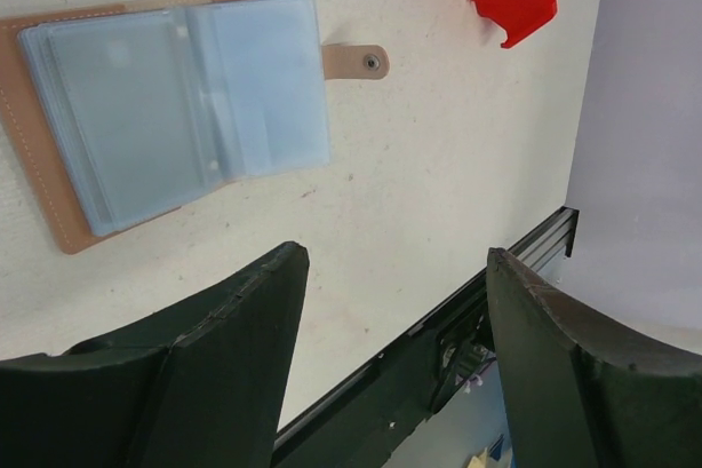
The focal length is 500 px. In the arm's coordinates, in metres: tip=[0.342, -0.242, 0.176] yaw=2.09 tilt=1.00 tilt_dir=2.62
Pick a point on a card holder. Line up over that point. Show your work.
Card holder: at (183, 95)
Going straight down, the gripper lands at: (141, 149)
Offset right in the picture ≈ 0.027 m
Offset up in the picture ≈ 0.020 m
Picture right, in the arm's axes = (cos(yaw), sin(yaw)) = (cos(2.09), sin(2.09)) = (-0.496, 0.868)
Picture up, in the arm's axes = (-sin(yaw), cos(yaw)) = (-0.868, -0.496)
Move = offset right · picture right + offset up · picture up = 0.027 · (-0.496, 0.868) + 0.020 · (-0.868, -0.496) = (-0.031, 0.014) m
New position = tip + move = (0.342, -0.242) + (-0.031, 0.014) = (0.311, -0.228) m
Length of the move = √((-0.031)² + 0.014²) = 0.034 m
Lined up before moving (within 0.02 m)? 0.034 ≥ 0.02, so no
